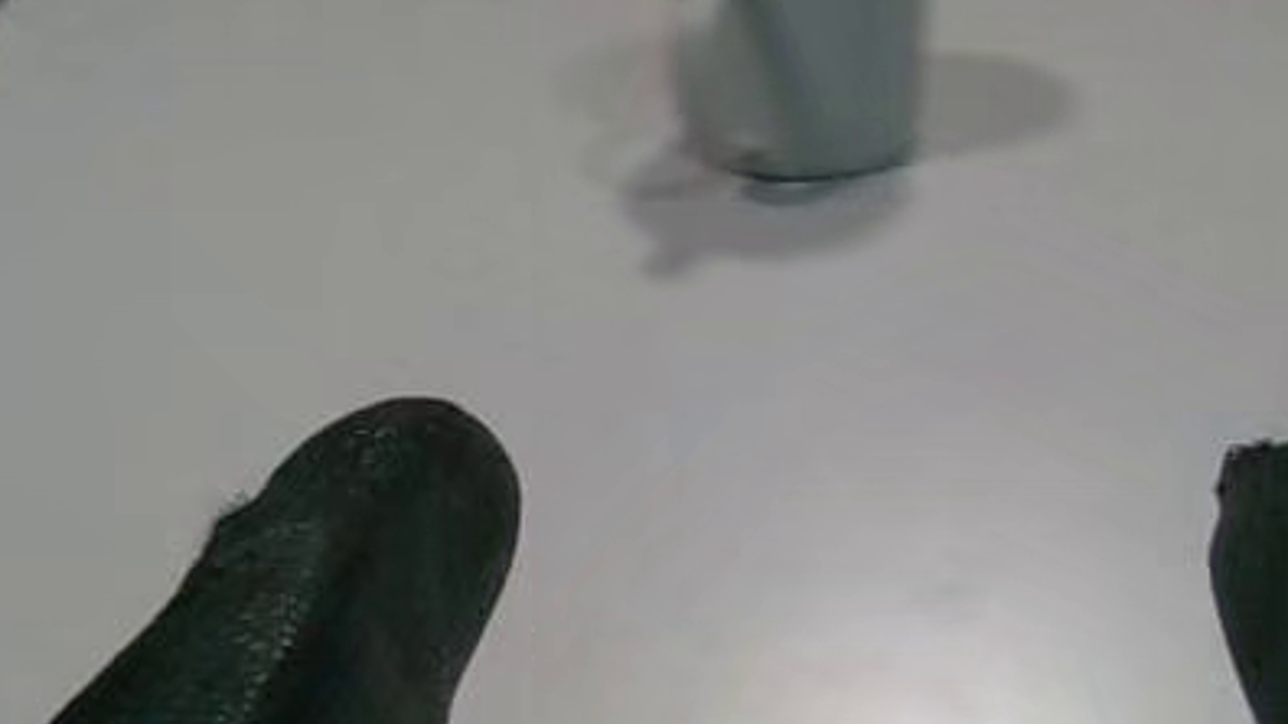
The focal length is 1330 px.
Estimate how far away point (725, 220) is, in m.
0.389
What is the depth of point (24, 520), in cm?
28.4
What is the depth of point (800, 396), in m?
0.317
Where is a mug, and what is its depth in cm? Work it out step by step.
Position in the image: (807, 17)
Opposite edges: (676, 21), (924, 21)
Size in the image = 924 - 676 = 248 px
Physical size ~ 7.5 cm
Depth = focal length * physical size / size in the image = 1330 * 7.5 / 248 = 40.2 cm
